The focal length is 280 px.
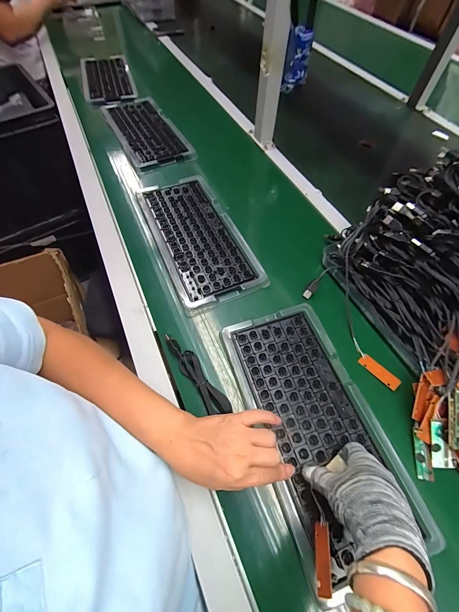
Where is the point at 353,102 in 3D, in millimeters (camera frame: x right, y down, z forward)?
(400, -657, 897)

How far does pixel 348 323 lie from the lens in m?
0.458

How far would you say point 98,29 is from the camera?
124.6 centimetres

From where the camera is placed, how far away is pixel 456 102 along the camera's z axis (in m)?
1.206

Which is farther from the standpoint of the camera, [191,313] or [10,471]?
[191,313]

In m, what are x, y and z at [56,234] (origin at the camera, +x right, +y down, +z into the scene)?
(-0.726, -0.303, 1.171)

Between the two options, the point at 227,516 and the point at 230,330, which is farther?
the point at 230,330

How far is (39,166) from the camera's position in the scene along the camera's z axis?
3.233 feet

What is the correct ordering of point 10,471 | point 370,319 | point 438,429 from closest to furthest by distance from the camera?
point 10,471 < point 438,429 < point 370,319

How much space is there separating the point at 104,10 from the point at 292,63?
160.7 cm

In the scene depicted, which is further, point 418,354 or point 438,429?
point 418,354

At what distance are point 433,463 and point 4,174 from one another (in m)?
1.378

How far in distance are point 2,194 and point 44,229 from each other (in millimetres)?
174

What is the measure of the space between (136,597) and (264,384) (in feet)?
0.802

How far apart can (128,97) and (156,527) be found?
1.088 m

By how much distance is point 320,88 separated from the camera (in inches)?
34.27

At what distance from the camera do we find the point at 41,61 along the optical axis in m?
1.191

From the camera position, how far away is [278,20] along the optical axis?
1.833 feet

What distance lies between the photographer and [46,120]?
2.975ft

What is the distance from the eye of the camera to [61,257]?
2.810ft

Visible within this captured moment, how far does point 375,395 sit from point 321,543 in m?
0.194

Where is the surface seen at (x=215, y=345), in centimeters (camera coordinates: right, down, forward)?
(-2.2, 6.2, 43.6)

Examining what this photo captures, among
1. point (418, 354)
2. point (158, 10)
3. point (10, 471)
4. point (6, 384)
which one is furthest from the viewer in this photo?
point (158, 10)
